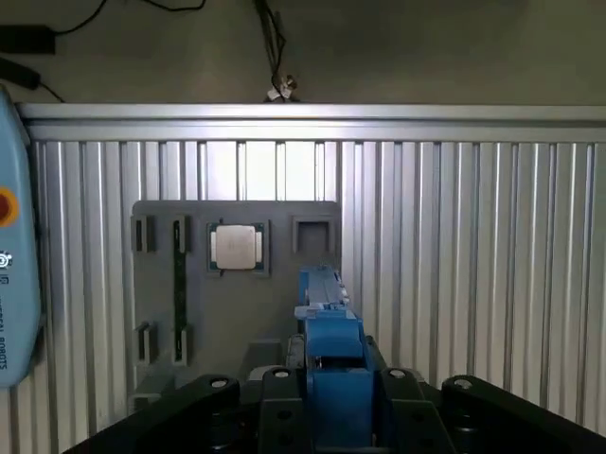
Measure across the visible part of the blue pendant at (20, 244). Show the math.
Actual size ≈ 24.5 cm
Edges: (20, 121), (20, 380)
Apparent size = 380 - 121 = 259 px
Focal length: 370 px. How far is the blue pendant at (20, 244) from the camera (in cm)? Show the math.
Depth = focal length · actual size / apparent size = 370 · 24.5 / 259 = 35.0 cm
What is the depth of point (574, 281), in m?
0.39
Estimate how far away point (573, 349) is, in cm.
38.8
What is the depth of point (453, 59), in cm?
118.7
